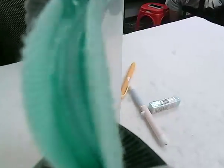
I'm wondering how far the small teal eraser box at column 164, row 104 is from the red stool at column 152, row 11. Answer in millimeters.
1786
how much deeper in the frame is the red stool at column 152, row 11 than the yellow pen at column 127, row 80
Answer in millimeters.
1479
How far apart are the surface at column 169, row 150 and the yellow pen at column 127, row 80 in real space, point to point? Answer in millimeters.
170
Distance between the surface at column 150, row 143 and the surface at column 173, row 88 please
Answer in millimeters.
148
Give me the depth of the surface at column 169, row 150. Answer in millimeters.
256
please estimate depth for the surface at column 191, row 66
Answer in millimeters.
425
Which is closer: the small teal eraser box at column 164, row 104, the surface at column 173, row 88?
small teal eraser box at column 164, row 104
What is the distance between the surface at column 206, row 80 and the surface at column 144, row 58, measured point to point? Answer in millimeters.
157
